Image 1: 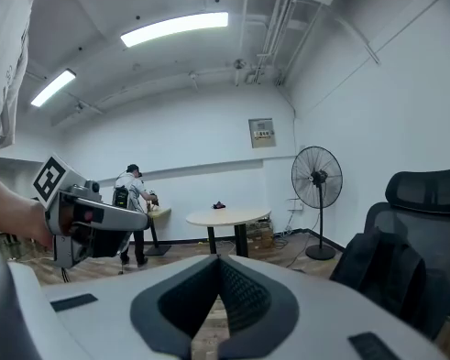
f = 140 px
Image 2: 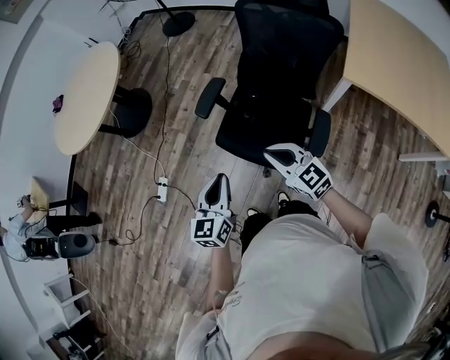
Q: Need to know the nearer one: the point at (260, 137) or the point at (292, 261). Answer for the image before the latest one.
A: the point at (292, 261)
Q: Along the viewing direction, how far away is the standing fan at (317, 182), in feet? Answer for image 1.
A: about 5.1 feet
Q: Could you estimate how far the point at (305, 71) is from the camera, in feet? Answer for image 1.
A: about 5.7 feet
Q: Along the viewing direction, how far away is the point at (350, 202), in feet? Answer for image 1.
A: about 4.4 feet
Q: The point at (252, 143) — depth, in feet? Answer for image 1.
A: about 7.9 feet
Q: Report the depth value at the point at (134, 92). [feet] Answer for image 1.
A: about 7.2 feet
